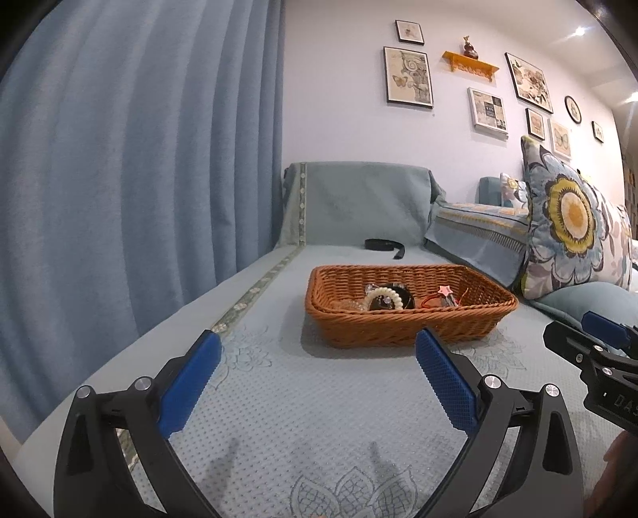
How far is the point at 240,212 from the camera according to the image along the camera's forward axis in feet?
2.798

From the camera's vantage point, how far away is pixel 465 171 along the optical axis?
4.125 ft

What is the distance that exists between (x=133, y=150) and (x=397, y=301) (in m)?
0.541

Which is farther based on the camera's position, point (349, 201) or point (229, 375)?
point (349, 201)

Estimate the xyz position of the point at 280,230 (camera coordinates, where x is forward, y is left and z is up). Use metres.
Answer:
(1.228, 0.190, 0.165)

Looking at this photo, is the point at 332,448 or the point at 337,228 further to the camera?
the point at 337,228

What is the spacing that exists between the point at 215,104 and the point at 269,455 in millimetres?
863

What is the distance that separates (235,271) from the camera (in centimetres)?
81.7

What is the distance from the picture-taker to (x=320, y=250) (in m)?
1.033

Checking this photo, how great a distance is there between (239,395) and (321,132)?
1.416 meters

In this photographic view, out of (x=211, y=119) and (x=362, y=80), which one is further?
(x=362, y=80)

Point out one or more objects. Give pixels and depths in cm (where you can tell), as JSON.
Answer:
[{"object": "blue curtain", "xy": [132, 167], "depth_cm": 35.4}, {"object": "cream bead bracelet", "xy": [384, 293]}, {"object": "blue-grey sofa cover", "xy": [302, 403], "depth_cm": 19.8}, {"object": "pink star clip", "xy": [445, 290], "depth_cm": 32.7}, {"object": "black strap", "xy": [384, 245], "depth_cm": 107.2}, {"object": "brown wicker basket", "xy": [398, 323], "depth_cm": 25.4}]

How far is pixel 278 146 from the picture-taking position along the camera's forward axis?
4.233 ft

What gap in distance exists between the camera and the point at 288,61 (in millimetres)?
1189

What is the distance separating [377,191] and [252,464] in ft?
4.029

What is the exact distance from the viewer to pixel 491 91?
108.1 cm

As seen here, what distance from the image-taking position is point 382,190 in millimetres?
1188

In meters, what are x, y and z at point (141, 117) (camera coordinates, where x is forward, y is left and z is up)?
(0.337, 0.365, 0.301)
